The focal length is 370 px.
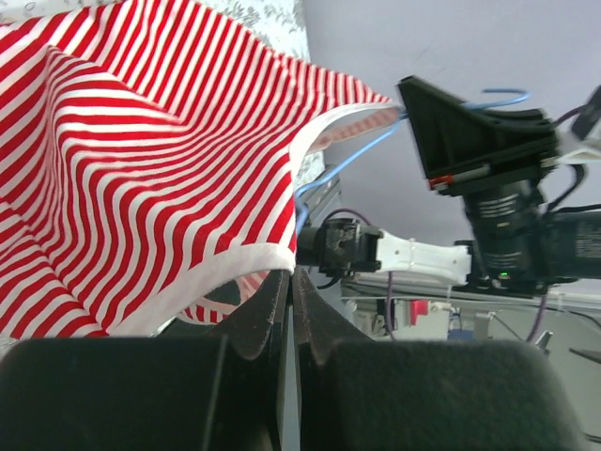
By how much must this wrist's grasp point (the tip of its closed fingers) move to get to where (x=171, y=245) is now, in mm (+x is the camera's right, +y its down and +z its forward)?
(-55, -10, 21)

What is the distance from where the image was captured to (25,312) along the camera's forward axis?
7.07 inches

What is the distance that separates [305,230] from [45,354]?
54.0 centimetres

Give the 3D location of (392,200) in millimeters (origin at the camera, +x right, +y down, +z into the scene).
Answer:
(219, -62, 810)

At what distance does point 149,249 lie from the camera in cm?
17.5

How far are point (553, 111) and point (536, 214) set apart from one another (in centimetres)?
41.9

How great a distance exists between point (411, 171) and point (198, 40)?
57.8cm

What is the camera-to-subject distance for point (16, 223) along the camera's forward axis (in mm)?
210

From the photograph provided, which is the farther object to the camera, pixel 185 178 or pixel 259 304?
pixel 185 178

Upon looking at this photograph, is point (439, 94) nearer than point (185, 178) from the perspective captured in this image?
No

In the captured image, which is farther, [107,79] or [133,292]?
[107,79]

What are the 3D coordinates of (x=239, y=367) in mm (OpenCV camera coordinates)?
(-6, 15, 40)

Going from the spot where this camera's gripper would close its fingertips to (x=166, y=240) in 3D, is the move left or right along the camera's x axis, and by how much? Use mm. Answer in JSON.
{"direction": "left", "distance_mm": 58}

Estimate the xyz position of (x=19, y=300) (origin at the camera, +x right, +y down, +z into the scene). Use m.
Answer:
(-0.137, 0.036, 0.183)

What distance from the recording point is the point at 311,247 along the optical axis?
1.804 feet

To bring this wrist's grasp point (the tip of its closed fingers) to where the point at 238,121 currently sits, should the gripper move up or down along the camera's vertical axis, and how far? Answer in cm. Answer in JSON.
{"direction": "up", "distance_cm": 9.2}

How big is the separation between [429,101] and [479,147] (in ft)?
0.184

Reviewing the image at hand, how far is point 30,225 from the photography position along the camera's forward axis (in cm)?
21.0

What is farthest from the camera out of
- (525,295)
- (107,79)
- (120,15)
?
(525,295)

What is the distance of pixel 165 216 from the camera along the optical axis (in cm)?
17.7

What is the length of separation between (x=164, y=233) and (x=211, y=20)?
0.658 feet

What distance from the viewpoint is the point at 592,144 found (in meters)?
0.271

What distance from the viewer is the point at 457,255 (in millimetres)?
586

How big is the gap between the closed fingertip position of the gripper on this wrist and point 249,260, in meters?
0.017

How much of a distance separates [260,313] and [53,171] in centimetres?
17.9

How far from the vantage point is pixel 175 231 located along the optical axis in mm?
172

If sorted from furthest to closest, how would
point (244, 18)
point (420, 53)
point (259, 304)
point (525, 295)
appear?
1. point (420, 53)
2. point (244, 18)
3. point (525, 295)
4. point (259, 304)
